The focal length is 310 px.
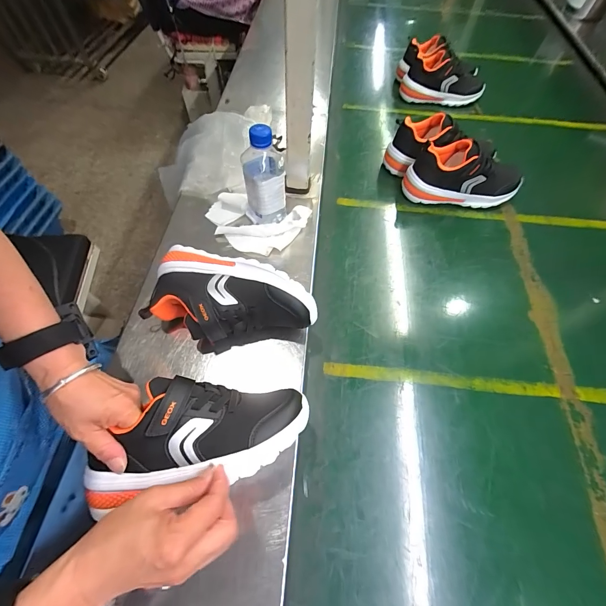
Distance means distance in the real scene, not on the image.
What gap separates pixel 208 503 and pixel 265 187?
1.346 ft

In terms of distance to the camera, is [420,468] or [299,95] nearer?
[420,468]

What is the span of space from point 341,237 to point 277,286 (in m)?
0.234

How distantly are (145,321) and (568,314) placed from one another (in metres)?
1.034

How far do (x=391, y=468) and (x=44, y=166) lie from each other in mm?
2076

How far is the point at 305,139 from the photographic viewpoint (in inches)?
20.10

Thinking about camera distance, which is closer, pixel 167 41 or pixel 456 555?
pixel 456 555

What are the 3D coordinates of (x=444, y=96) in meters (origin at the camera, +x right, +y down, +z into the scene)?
(0.347, -0.504, 0.765)

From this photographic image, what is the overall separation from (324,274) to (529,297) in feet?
1.142

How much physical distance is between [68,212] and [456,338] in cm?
187.3

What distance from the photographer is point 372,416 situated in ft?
1.397

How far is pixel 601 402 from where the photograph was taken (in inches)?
17.35

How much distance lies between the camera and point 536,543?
0.358m

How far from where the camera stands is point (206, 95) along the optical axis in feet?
4.999

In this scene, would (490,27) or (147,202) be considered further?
(147,202)

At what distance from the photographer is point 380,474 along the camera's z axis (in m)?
0.391

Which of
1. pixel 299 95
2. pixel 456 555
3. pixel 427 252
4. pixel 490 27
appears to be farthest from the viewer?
pixel 490 27

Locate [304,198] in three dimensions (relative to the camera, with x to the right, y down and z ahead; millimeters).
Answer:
(3, -197, 593)

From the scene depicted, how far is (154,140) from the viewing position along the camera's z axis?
1.798 metres

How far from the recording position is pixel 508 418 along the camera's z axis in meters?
0.425

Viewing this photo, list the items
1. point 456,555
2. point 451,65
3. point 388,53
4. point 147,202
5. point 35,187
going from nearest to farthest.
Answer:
point 456,555
point 451,65
point 388,53
point 35,187
point 147,202

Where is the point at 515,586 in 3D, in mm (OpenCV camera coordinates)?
(233, 310, 342)

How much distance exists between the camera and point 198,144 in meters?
0.632
